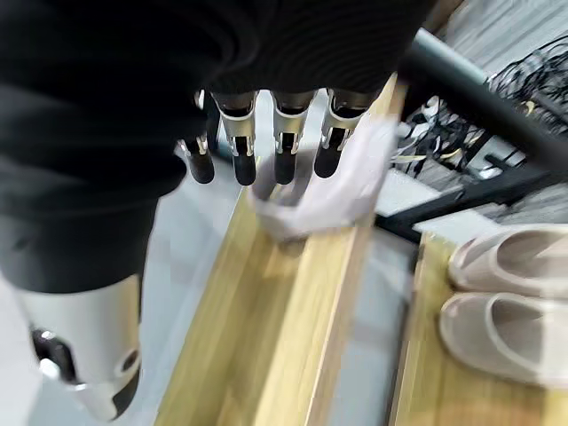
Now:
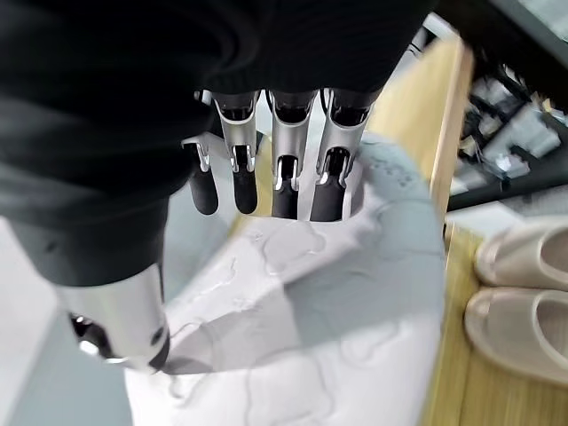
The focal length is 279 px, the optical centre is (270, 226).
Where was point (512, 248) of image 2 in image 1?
[476, 254]
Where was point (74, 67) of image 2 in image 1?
on the gripper
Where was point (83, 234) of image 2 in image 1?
on the gripper
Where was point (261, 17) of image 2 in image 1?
on the gripper
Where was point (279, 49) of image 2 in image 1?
on the gripper
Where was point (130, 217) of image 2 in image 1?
on the gripper
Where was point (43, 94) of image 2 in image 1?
on the gripper
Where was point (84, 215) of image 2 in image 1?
on the gripper
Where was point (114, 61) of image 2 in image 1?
on the gripper
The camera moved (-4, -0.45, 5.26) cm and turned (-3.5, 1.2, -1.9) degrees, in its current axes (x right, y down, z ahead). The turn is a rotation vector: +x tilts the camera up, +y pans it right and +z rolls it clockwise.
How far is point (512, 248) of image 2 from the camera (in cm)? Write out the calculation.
Match in image 1: (476, 254)
Lens distortion: small
Corrected for the turn = (476, 254) rotated by (3.5, -1.2, 1.9) degrees = (465, 243)
Parallax in x = 465 − 512 = -47 px
Pixels from centre = 465 − 270 = 195 px
Depth = (focal length × move right − pixels from centre × move ahead) ÷ parallax = (279 × (-4) − 195 × 5.26) ÷ (-47) = (-1116 − 1025.7) ÷ (-47) = -2141.7 ÷ (-47) = 45.6 cm
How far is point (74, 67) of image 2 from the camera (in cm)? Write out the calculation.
Match in image 1: it moves with the camera, so can't triangulate
Depth by eye ≈ 4.1 cm
